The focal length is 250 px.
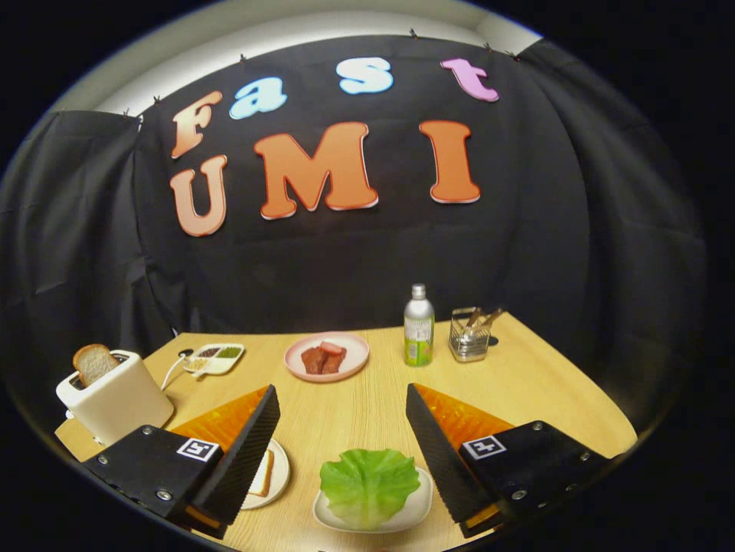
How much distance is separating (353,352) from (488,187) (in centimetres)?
66.4

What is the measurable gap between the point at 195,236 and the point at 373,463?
39.38 inches

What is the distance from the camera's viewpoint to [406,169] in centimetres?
66.8

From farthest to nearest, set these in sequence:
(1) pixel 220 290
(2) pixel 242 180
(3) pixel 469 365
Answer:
(1) pixel 220 290
(2) pixel 242 180
(3) pixel 469 365

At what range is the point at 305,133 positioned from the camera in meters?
0.661

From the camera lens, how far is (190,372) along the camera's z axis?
1.599 feet

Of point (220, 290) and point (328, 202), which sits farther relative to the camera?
point (220, 290)

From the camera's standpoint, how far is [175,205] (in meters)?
0.781

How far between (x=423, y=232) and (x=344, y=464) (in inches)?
26.16

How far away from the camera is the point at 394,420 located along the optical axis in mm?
344

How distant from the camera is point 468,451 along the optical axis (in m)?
0.062

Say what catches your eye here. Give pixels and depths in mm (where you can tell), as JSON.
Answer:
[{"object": "white toaster", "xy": [116, 403]}, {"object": "white plate", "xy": [278, 480]}, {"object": "small divided dish", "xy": [216, 357], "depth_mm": 551}, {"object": "pink plate", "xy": [357, 358], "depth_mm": 544}, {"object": "wire holder", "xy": [469, 335]}, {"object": "white tray", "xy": [419, 510]}]

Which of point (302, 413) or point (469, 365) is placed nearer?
point (302, 413)

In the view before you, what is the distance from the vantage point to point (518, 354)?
463 millimetres

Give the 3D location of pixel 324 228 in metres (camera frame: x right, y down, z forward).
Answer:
(-0.128, -0.167, 0.738)

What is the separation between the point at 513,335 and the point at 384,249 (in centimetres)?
45.4

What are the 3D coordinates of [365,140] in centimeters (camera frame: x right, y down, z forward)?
(0.4, -46.6, 65.4)

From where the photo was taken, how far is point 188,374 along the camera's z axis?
19.06 inches
